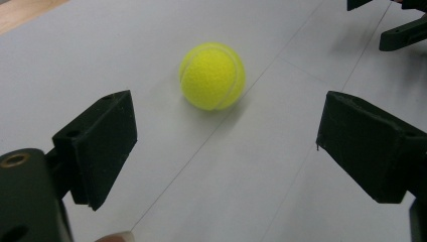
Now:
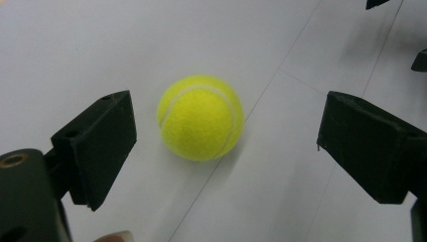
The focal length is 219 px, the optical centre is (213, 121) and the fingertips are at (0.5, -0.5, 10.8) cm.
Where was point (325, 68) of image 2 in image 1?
[317, 58]
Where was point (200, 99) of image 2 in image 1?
[212, 53]
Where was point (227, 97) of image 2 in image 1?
[232, 55]
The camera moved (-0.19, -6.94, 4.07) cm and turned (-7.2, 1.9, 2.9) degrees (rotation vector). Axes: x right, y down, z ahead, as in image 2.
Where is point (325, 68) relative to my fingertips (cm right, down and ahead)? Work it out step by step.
Match in image 1: (317, 58)
Lens distortion: small
Corrected for the turn = (317, 58) rotated by (7.2, -1.9, -2.9) degrees = (309, 23)
Disparity in y = 23 - 68 = -45 px
Pixels from centre = 23 - 121 = -98 px
Depth = (focal length * move down - pixels from centre * move ahead) / disparity = (219 * (-6.94) - (-98) * 4.07) / (-45) = (-1519.86 - (-398.86)) / (-45) = -1121 / (-45) = 24.9 cm
Right of the camera = (x - centre x) * depth / focal length = (325 - 213) * 24.9 / 219 = 12.7 cm
Down from the camera = (y - centre y) * depth / focal length = (68 - 121) * 24.9 / 219 = -6.0 cm
Offset = (right, down, depth) - fingertips = (12.7, -6.0, 24.9) - (0.5, -0.5, 10.8) = (12.2, -5.5, 14.1) cm
If I closed now, would that point be between the fingertips? no
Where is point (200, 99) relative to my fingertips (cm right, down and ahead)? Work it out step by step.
Match in image 1: (212, 53)
Lens distortion: small
Corrected for the turn = (212, 53) rotated by (7.2, -1.9, -2.9) degrees = (200, 22)
Disparity in y = 22 - 99 = -77 px
Pixels from centre = 22 - 121 = -99 px
Depth = (focal length * move down - pixels from centre * move ahead) / disparity = (219 * (-6.94) - (-99) * 4.07) / (-77) = (-1519.86 - (-402.93)) / (-77) = -1116.93 / (-77) = 14.5 cm
Right of the camera = (x - centre x) * depth / focal length = (200 - 213) * 14.5 / 219 = -0.9 cm
Down from the camera = (y - centre y) * depth / focal length = (99 - 121) * 14.5 / 219 = -1.5 cm
Offset = (right, down, depth) - fingertips = (-0.9, -1.5, 14.5) - (0.5, -0.5, 10.8) = (-1.4, -1.0, 3.7) cm
If I closed now, would that point be between the fingertips? no
